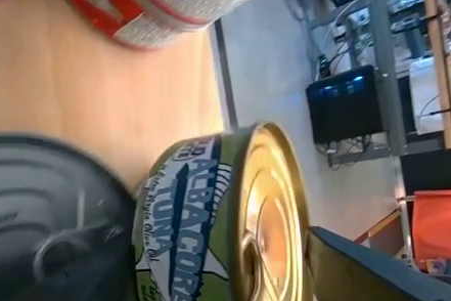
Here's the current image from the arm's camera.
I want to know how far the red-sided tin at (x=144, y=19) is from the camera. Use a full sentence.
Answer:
In camera coordinates, the red-sided tin at (x=144, y=19) has a depth of 14.1 centimetres.
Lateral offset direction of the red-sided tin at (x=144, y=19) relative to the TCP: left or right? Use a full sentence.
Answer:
Horizontally, the red-sided tin at (x=144, y=19) is offset from the gripper to the left.
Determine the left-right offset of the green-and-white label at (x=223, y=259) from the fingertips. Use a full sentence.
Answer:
The lateral shift required before the jaws line up with the green-and-white label at (x=223, y=259) is 0.4 centimetres to the left.
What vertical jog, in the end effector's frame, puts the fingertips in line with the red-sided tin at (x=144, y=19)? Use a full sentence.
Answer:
In end-effector coordinates, the vertical delta from the gripper's pointing axis to the red-sided tin at (x=144, y=19) is 7.2 centimetres up.
